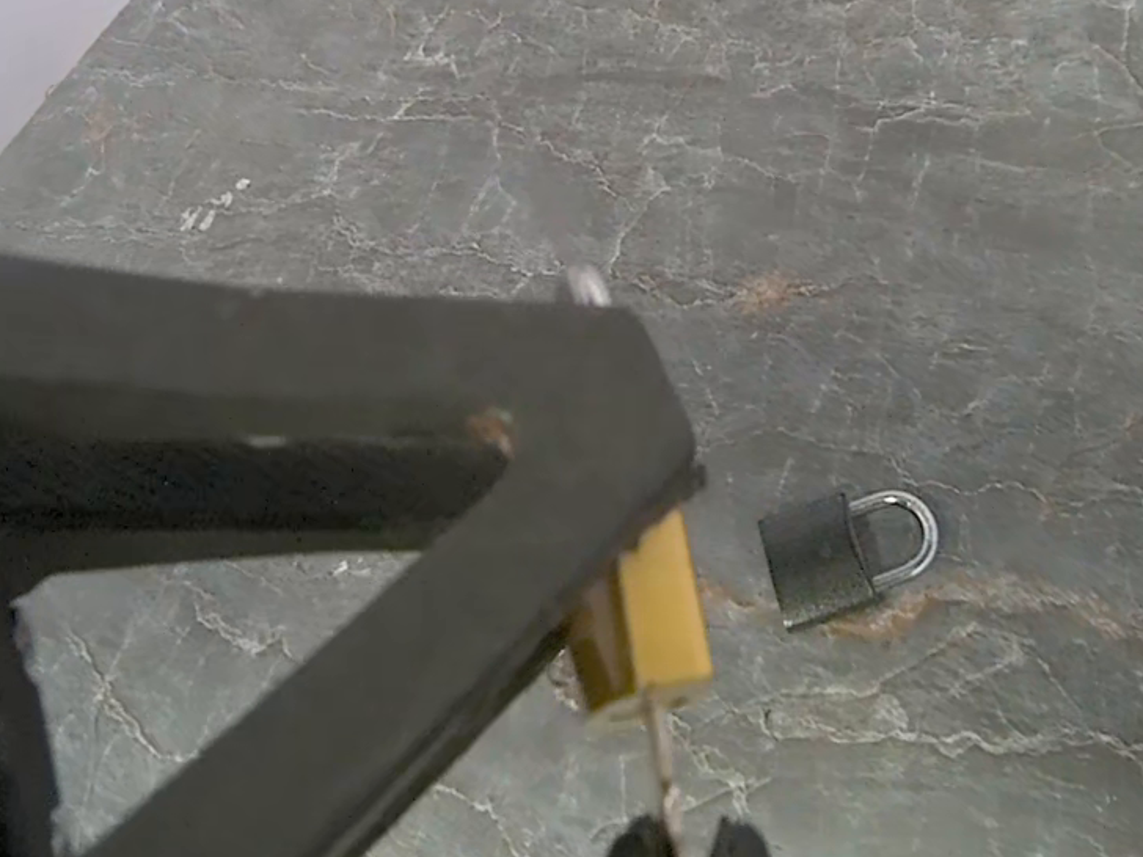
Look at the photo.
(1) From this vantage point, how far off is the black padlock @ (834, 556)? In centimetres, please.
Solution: Its depth is about 30.8 centimetres.
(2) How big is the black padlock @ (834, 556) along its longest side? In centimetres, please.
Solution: close to 5.3 centimetres
